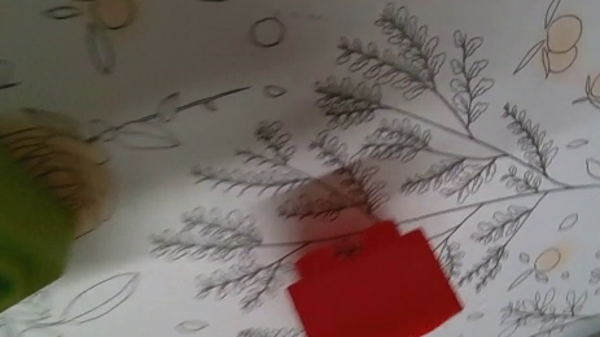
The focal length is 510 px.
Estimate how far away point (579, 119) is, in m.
0.13
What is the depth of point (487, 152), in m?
0.13
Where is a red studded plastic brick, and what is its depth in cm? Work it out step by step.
Location: (371, 293)
Opposite edges: (303, 322), (437, 264)
Apparent size = sqrt((437 - 303)^2 + (322 - 264)^2) = 146 px
Real size ≈ 3.0 cm
Distance = focal length * real size / apparent size = 510 * 3.0 / 146 = 10.5 cm
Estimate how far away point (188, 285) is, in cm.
12.3
